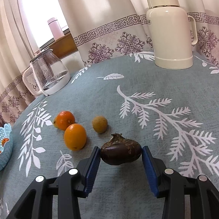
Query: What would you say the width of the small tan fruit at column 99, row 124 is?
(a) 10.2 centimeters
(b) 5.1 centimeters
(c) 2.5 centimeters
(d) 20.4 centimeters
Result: c
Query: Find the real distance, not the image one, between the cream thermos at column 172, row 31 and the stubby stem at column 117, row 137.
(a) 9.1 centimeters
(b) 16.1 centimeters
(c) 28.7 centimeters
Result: c
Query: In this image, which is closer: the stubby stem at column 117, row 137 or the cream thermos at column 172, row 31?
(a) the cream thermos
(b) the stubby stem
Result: b
